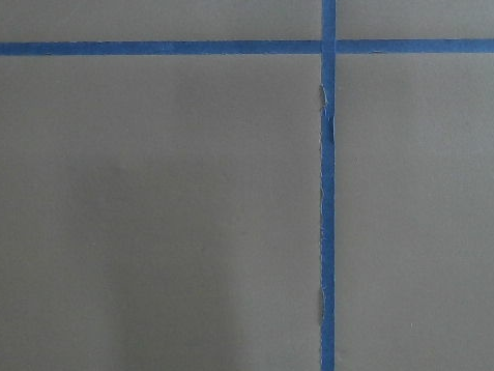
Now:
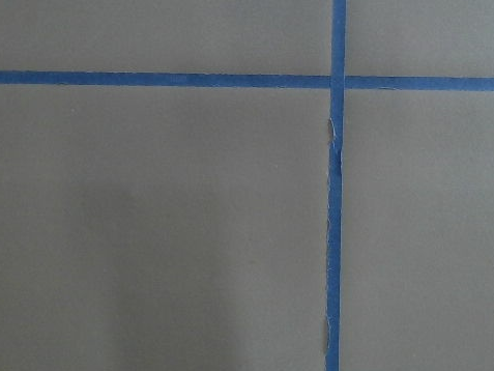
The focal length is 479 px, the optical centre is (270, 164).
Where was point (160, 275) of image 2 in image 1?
[150, 248]
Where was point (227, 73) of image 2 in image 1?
[214, 39]
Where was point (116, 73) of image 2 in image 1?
[101, 42]
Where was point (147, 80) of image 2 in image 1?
[133, 49]
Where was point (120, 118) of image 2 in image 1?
[106, 89]
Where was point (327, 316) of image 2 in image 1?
[322, 287]
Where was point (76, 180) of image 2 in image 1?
[63, 153]
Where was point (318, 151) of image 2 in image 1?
[310, 119]
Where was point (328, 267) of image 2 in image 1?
[322, 237]
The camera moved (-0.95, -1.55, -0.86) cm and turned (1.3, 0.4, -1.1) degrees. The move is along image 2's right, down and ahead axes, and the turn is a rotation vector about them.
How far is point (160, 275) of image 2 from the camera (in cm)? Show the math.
Same point in image 1: (150, 248)
Lens distortion: small
Without the rotation = (150, 248) rotated by (-1.3, -0.4, 1.1) degrees = (144, 257)
Disparity in y = 257 − 275 = -18 px
Pixels from centre = 257 − 164 = 93 px
Depth = (focal length × move down − pixels from centre × move ahead) ÷ disparity = (479 × (-1.55) − 93 × (-0.86)) ÷ (-18) = (-742.45 − (-79.98)) ÷ (-18) = -662.47 ÷ (-18) = 36.8 cm
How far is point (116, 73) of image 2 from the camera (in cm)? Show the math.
Same point in image 1: (101, 42)
Lens distortion: small
Without the rotation = (101, 42) rotated by (-1.3, -0.4, 1.1) degrees = (100, 50)
Disparity in y = 50 − 73 = -23 px
Pixels from centre = 50 − 164 = -114 px
Depth = (focal length × move down − pixels from centre × move ahead) ÷ disparity = (479 × (-1.55) − (-114) × (-0.86)) ÷ (-23) = (-742.45 − 98.04) ÷ (-23) = -840.49 ÷ (-23) = 36.5 cm
